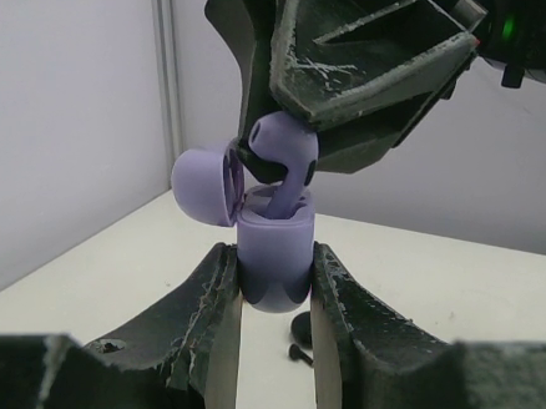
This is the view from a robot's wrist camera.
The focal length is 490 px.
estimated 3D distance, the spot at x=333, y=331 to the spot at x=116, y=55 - 77.6 centimeters
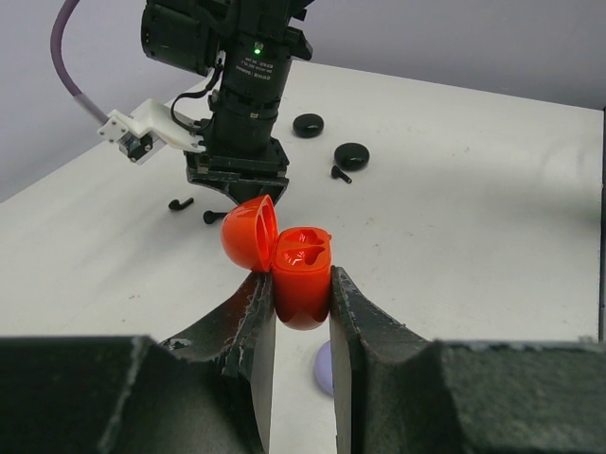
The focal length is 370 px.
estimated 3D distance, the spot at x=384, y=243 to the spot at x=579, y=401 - 39.1 centimeters
